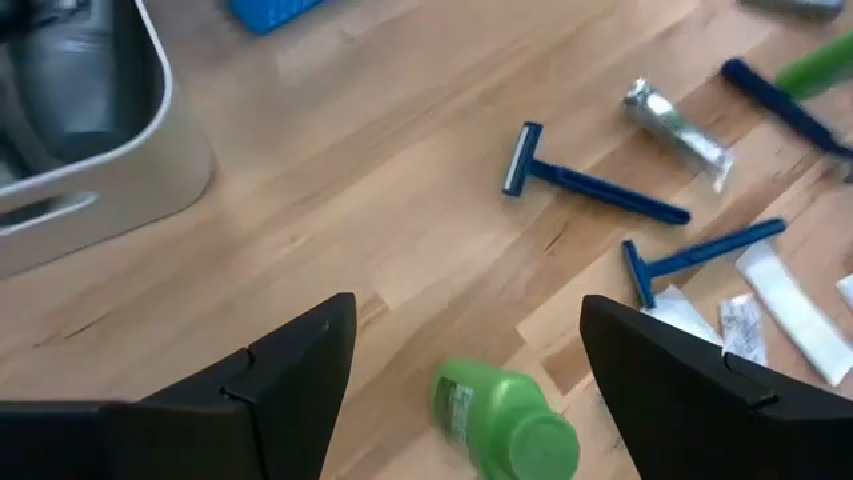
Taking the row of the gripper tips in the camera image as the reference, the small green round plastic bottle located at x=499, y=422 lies below it.
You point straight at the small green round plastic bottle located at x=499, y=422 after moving 1.1 cm to the right and 3.9 cm down.
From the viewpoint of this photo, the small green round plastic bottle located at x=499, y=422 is 12.9 cm away.
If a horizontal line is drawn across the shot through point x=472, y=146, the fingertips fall below it.
